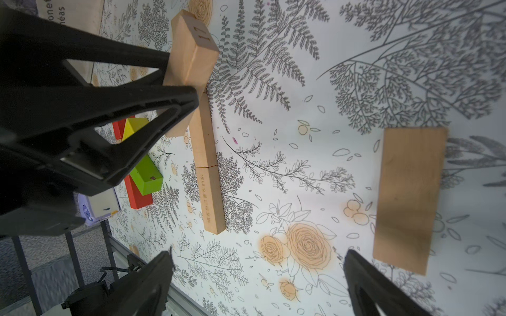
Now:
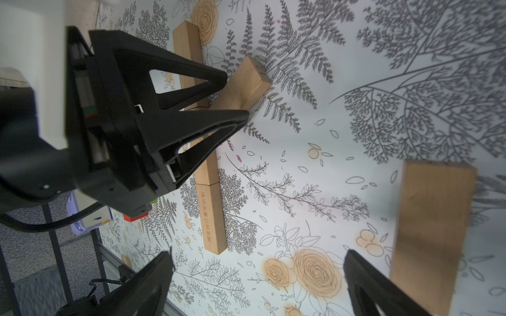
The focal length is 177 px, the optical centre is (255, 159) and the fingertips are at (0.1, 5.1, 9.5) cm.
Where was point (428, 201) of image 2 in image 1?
[406, 168]
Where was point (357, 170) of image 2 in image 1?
[343, 142]
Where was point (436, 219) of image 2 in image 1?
[413, 185]
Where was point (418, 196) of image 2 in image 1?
[396, 160]
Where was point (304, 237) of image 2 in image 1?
[296, 212]
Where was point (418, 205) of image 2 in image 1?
[397, 172]
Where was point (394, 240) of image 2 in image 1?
[377, 208]
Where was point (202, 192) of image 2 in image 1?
[201, 175]
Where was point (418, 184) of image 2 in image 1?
[397, 151]
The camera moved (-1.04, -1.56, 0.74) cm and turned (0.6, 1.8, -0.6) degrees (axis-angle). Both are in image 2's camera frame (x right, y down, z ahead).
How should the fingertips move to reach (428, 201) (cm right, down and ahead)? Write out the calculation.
Match in image 1: (406, 168)
Lens distortion: small
Corrected for the turn = (406, 168) rotated by (-0.6, -1.8, 0.6) degrees = (397, 171)
Disparity in x = 397 - 428 = -31 px
Pixels from centre = 397 - 255 = 142 px
Depth = (focal length * move right - pixels from centre * move ahead) / disparity = (177 * (-1.04) - 142 * 0.74) / (-31) = (-184.08 - 105.08) / (-31) = -289.16 / (-31) = 9.3 cm
Right of the camera = (x - centre x) * depth / focal length = (428 - 255) * 9.3 / 177 = 9.1 cm
Down from the camera = (y - centre y) * depth / focal length = (201 - 159) * 9.3 / 177 = 2.2 cm
From the fingertips = (right, down, depth) - fingertips = (9.1, 2.2, 9.3) - (0.1, 5.1, 9.5) = (9.0, -2.9, -0.2) cm
Between the fingers? no
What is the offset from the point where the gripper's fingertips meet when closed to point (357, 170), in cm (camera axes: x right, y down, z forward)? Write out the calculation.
Match in image 1: (343, 142)
Lens distortion: small, but non-square pixels can throw off triangulation
Estimated depth ≈ 11.7 cm
Right of the camera = (x - centre x) * depth / focal length = (357 - 255) * 11.7 / 177 = 6.7 cm
Down from the camera = (y - centre y) * depth / focal length = (170 - 159) * 11.7 / 177 = 0.7 cm
From the fingertips = (right, down, depth) - fingertips = (6.7, 0.7, 11.7) - (0.1, 5.1, 9.5) = (6.6, -4.4, 2.2) cm
Between the fingers? no
